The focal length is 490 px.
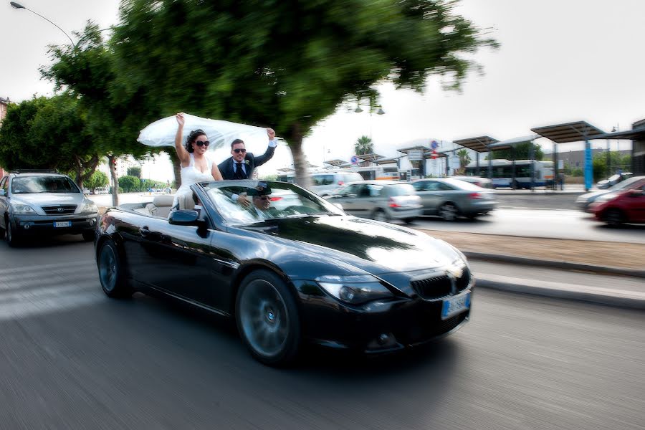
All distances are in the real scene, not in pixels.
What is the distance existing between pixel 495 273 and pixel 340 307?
4432 millimetres

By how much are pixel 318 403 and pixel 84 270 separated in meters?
5.97

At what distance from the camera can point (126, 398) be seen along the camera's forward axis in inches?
116

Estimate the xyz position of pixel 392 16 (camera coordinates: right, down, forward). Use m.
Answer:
(1.09, -3.08, 7.65)

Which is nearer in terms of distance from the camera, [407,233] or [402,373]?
[402,373]

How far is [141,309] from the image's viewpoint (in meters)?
5.04

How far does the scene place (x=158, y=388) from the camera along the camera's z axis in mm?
3090

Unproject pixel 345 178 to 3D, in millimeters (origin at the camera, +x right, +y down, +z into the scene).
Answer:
(1017, -1630, 22141)

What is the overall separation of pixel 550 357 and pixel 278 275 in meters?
2.07

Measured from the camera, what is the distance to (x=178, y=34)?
28.0 feet

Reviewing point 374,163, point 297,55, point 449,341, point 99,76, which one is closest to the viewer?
point 449,341

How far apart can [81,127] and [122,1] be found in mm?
16134

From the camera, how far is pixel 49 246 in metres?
10.8

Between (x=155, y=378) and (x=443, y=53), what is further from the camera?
(x=443, y=53)

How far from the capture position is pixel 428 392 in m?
2.96

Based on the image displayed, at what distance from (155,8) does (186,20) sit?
919 mm

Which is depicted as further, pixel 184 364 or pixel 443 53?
pixel 443 53

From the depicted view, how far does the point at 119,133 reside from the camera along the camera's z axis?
1471 centimetres

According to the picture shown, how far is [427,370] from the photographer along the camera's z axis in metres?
3.28

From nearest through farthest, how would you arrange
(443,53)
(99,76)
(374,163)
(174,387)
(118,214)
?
1. (174,387)
2. (118,214)
3. (443,53)
4. (99,76)
5. (374,163)

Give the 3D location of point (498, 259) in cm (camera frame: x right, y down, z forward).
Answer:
(279, 71, 778)

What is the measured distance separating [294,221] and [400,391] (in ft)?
5.78

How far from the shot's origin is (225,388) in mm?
3074
